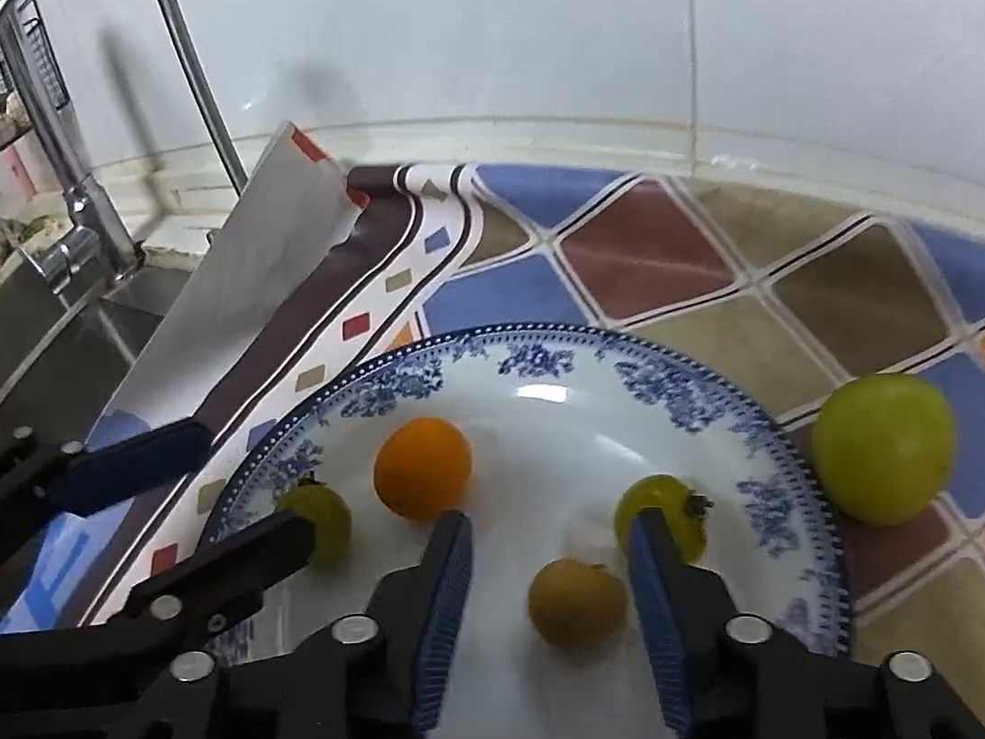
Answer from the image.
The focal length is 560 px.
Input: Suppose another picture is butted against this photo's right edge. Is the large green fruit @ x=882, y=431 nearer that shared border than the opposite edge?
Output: yes
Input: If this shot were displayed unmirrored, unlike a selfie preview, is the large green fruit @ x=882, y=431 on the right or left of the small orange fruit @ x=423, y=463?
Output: right
